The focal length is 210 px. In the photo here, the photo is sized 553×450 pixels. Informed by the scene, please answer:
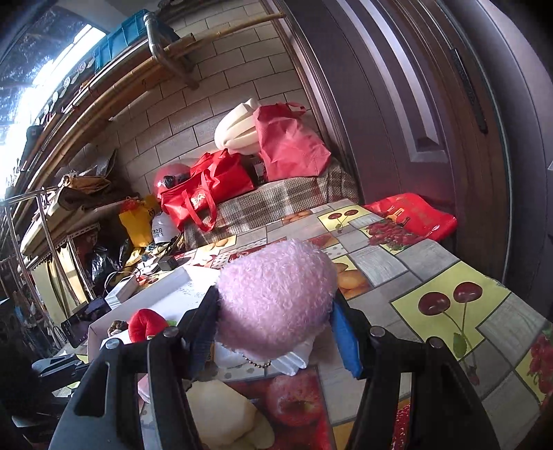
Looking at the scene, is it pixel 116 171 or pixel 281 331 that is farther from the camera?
pixel 116 171

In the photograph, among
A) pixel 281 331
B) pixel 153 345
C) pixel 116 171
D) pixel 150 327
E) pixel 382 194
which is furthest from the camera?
pixel 116 171

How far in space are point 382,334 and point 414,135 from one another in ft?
2.35

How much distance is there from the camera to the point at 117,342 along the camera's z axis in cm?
6.0

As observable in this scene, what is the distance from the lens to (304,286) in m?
0.10

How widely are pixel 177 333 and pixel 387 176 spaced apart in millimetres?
869

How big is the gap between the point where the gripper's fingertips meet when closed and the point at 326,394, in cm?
11.2

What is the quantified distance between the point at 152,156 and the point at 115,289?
0.91 metres

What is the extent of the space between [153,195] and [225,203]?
60.8cm

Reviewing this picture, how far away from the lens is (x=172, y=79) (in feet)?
3.10

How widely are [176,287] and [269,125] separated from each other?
637 mm

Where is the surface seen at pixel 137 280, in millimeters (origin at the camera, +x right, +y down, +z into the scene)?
(-454, 151, 594)

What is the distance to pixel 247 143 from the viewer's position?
2.787ft

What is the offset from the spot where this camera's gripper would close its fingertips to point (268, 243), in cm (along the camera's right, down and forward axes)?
(-1.5, -1.3, 44.2)

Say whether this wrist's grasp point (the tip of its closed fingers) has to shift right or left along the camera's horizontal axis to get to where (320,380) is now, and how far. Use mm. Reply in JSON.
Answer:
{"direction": "right", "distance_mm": 41}

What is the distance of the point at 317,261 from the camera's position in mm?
106

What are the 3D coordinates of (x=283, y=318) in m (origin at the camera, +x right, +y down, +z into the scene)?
(0.004, 0.037, 0.091)

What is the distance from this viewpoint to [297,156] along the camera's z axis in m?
0.73

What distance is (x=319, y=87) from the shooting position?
0.72 m

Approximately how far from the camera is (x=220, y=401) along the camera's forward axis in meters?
0.14

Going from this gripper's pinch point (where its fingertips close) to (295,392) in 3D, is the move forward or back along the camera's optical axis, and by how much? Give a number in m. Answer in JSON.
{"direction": "forward", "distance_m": 0.027}

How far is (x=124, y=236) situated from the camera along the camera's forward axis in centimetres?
107.4

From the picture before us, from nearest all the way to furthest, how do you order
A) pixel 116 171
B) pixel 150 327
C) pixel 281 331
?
1. pixel 281 331
2. pixel 150 327
3. pixel 116 171

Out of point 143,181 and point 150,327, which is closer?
point 150,327

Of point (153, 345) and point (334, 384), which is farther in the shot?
point (334, 384)

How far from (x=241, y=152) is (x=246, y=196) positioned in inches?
9.30

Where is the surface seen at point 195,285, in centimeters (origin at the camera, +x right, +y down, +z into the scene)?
(-18.1, 11.5, 46.2)
